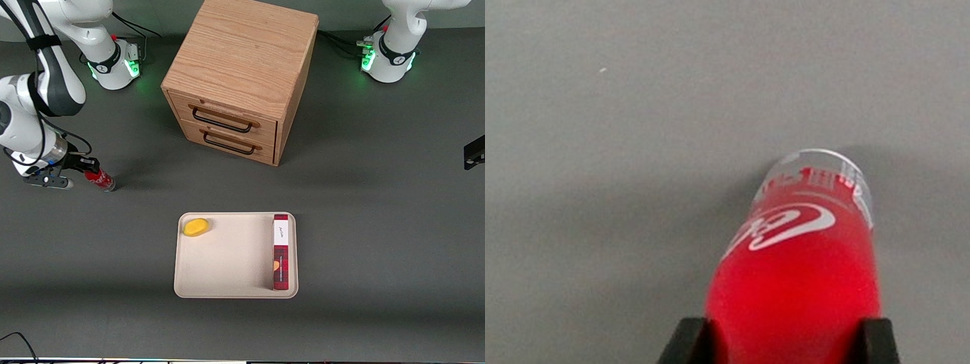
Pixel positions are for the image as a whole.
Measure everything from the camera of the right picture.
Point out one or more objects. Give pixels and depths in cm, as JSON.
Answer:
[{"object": "bottle", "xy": [793, 292], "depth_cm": 14.2}]

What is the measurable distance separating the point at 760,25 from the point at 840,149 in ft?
0.243

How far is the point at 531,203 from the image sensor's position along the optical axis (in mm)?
332

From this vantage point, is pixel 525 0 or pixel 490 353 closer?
pixel 525 0

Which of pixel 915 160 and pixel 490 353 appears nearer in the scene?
pixel 915 160

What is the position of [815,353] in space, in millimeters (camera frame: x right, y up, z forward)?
(19, -37, 129)

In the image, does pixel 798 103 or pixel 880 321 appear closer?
pixel 880 321

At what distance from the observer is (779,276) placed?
0.147 meters

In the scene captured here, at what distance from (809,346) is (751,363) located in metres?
0.013

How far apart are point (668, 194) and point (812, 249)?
173 millimetres

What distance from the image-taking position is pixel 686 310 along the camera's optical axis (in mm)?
337

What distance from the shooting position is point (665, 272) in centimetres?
33.2

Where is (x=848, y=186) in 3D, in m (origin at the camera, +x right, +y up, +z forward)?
(0.047, -0.002, 0.227)

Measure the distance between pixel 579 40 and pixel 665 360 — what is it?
8.27 inches

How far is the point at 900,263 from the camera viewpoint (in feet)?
1.024

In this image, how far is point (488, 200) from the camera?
0.335 m

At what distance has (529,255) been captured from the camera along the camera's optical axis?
0.341 metres

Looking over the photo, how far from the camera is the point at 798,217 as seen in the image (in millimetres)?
172
